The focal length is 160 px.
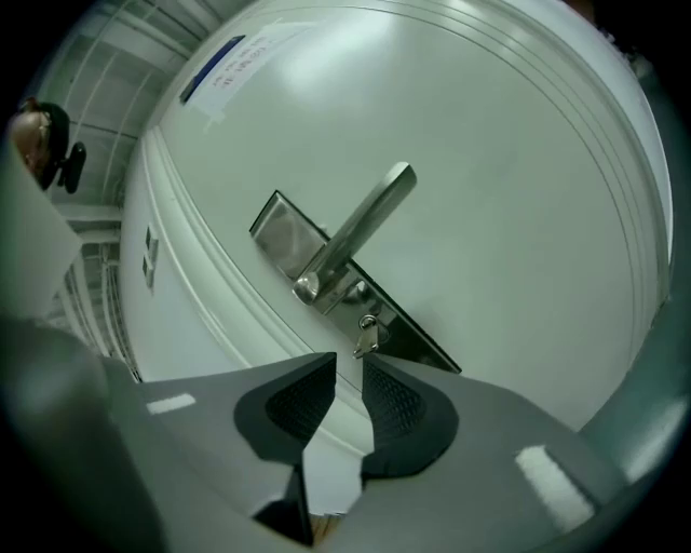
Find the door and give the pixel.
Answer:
(486, 162)

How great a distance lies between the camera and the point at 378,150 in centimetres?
14.8

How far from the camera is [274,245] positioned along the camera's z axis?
18.5cm

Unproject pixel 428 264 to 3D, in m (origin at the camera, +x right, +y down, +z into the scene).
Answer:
(0.083, -0.010, 0.157)

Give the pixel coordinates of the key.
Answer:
(367, 337)

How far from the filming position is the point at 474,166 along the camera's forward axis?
0.412ft

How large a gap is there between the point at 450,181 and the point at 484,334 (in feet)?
0.567

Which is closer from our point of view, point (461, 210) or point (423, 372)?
point (423, 372)

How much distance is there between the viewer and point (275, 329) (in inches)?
8.27

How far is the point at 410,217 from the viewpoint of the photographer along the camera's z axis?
0.503 ft

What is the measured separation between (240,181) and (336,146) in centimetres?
14.8

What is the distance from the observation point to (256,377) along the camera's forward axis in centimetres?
6.2

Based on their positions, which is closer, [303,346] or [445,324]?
[445,324]

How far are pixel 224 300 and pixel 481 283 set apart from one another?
0.341 meters

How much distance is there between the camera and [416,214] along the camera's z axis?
151 mm

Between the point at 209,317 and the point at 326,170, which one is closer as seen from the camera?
the point at 326,170

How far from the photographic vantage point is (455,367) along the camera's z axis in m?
0.160

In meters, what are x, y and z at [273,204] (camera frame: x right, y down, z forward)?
(-0.088, -0.083, 0.177)

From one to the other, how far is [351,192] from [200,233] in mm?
266
